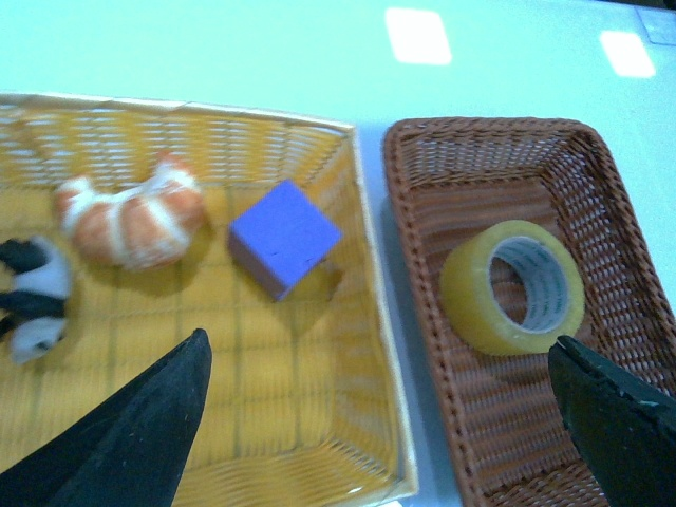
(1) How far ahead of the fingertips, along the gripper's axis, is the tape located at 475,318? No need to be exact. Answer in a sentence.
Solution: In the gripper's forward direction, the gap from the tips to the tape located at 475,318 measures 0.18 m.
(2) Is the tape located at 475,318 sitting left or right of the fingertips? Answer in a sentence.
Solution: Relative to the end effector, the tape located at 475,318 falls on the right.
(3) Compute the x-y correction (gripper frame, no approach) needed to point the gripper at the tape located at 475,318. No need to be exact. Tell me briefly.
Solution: You'd move 0.10 m right and 0.13 m down.
